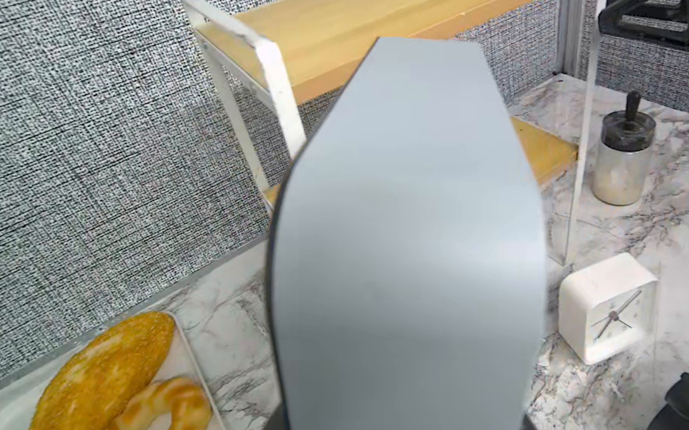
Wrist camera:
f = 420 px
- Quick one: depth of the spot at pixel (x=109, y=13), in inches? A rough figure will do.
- around 20 inches
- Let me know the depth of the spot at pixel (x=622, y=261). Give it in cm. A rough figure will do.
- around 39 centimetres
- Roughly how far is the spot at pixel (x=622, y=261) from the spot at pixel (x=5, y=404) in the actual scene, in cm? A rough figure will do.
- around 72 centimetres
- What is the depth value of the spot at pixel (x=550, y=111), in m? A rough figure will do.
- around 0.73 metres
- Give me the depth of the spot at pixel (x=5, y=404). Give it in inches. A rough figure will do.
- around 22 inches
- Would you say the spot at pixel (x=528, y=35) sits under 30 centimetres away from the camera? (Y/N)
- N
